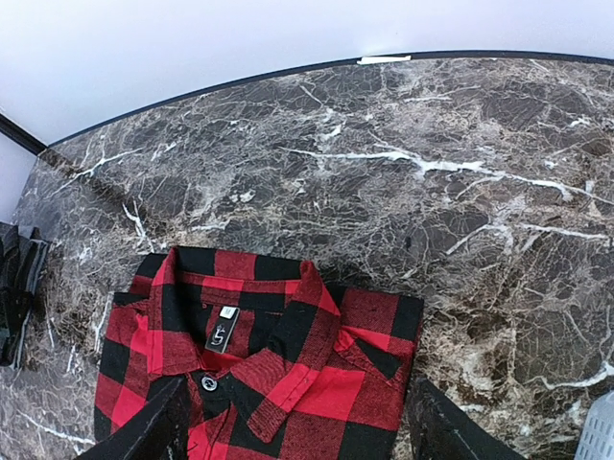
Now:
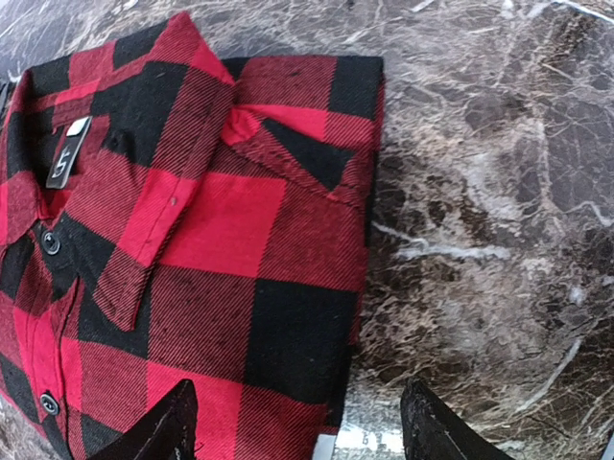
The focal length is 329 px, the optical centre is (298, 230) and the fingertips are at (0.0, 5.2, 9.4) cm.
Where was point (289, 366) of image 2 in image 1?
out of view
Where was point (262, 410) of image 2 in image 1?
out of view
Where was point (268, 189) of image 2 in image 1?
[355, 376]
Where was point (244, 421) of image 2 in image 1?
out of view
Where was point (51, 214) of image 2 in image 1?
[209, 366]
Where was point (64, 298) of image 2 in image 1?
[216, 418]
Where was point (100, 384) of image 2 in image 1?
out of view
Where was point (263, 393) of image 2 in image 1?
out of view
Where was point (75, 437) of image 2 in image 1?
out of view
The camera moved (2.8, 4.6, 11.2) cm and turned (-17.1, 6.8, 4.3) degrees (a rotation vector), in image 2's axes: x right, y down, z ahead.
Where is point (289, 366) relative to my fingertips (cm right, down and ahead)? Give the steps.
In image 1: out of view, so can't triangulate
Depth ≈ 10.1 cm
Right of the camera ≈ -0.3 cm
Down from the camera ≈ 4.4 cm
From the fingertips = (right, down, depth) − fingertips = (-0.3, 4.4, 10.1) − (0.0, 5.2, 9.4) = (-0.3, -0.8, 0.7) cm
Between the fingers? maybe
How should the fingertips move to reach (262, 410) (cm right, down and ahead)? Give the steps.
In image 1: out of view, so can't triangulate
Depth ≈ 10.0 cm
Right of the camera ≈ -1.2 cm
Down from the camera ≈ 6.1 cm
From the fingertips = (right, down, depth) − fingertips = (-1.2, 6.1, 10.0) − (0.0, 5.2, 9.4) = (-1.2, 0.9, 0.6) cm
Between the fingers? maybe
